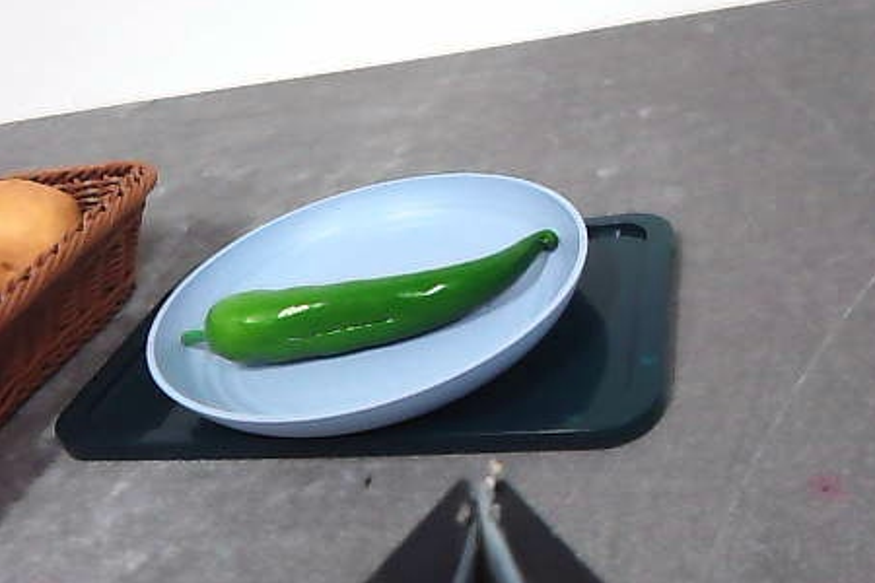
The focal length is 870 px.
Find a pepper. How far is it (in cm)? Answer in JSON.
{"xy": [290, 325], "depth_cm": 37.2}
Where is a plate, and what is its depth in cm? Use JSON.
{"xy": [428, 220], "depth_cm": 45.3}
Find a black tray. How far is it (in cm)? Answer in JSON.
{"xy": [588, 389], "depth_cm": 33.4}
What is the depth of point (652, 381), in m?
0.326
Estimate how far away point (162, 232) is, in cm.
56.6
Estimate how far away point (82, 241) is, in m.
0.421
